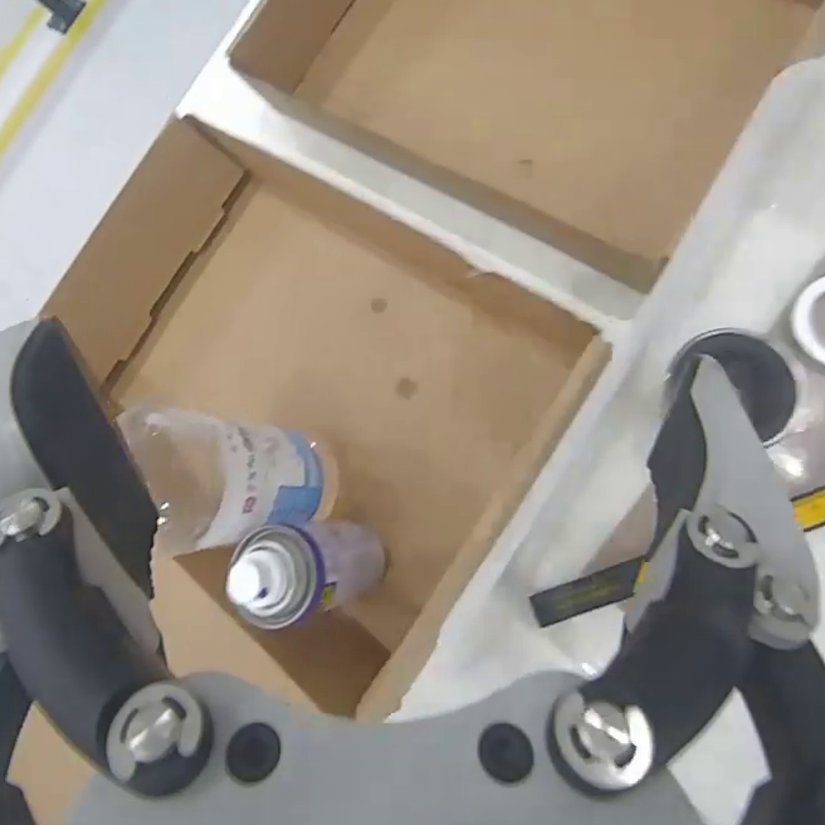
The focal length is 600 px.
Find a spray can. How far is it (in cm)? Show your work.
Pixel: (287, 575)
Opposite edges: (286, 526), (320, 609)
Size in pixels = √((320 - 286)² + (609 - 526)²) = 90 px
Physical size ≈ 4.0 cm
Depth = focal length × physical size / size in pixels = 600 × 4.0 / 90 = 26.7 cm
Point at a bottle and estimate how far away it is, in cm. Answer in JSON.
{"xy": [220, 482], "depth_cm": 26.0}
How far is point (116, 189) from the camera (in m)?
1.717
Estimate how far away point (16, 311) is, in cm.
173.2
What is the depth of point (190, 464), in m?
0.249
